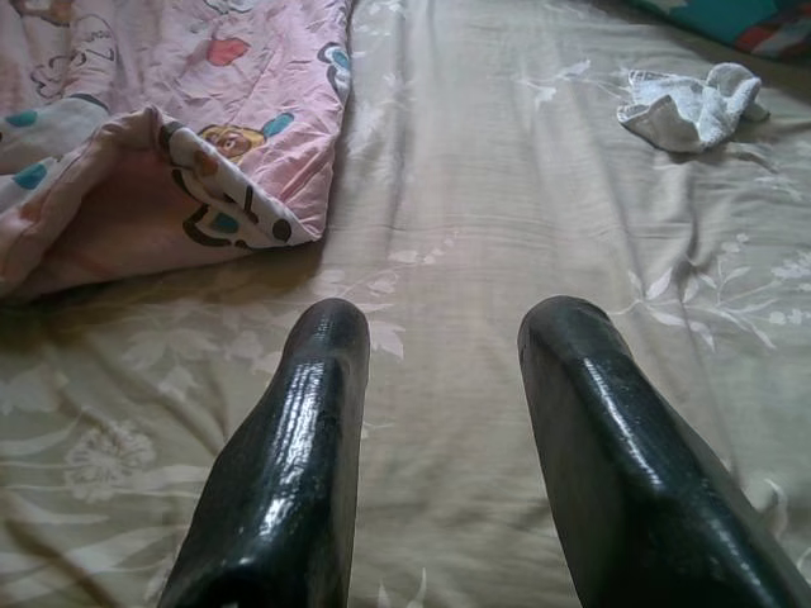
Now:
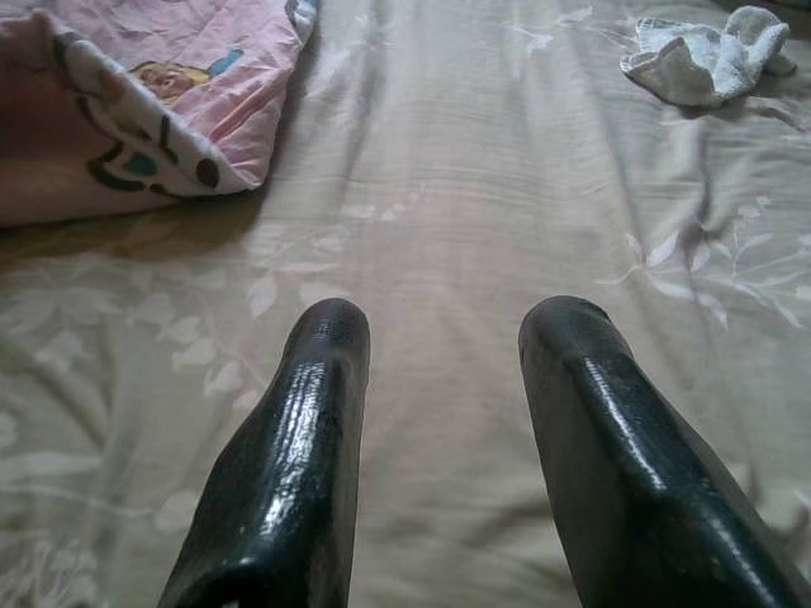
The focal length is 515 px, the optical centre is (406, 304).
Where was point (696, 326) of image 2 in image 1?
[688, 349]
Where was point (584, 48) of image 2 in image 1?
[585, 100]
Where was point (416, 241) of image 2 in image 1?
[454, 281]
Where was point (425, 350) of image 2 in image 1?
[470, 374]
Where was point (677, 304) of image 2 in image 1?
[672, 331]
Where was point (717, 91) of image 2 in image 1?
[701, 140]
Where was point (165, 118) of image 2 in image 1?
[250, 187]
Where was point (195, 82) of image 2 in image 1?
[253, 143]
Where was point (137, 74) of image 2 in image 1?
[203, 137]
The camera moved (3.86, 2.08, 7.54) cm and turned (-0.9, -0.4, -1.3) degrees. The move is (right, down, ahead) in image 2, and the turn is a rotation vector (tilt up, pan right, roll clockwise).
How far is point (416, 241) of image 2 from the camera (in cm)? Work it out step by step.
Same point in image 1: (454, 281)
Lens distortion: small
With the camera's turn undone = (454, 281) rotated by (0.9, 0.4, 1.3) degrees = (458, 274)
Parallax in x = 458 − 416 = 42 px
Pixels from centre = 458 − 406 = 52 px
Depth = (focal length × move right − pixels from centre × move ahead) / parallax = (515 × 3.86 − 52 × 7.54) / 42 = (1987.9 − 392.08) / 42 = 1595.82 / 42 = 38.0 cm
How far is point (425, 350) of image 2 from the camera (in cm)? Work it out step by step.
Same point in image 1: (470, 374)
Lens distortion: small
With the camera's turn undone = (470, 374) rotated by (0.9, 0.4, 1.3) degrees = (472, 367)
Parallax in x = 472 − 425 = 47 px
Pixels from centre = 472 − 406 = 66 px
Depth = (focal length × move right − pixels from centre × move ahead) / parallax = (515 × 3.86 − 66 × 7.54) / 47 = (1987.9 − 497.64) / 47 = 1490.26 / 47 = 31.7 cm
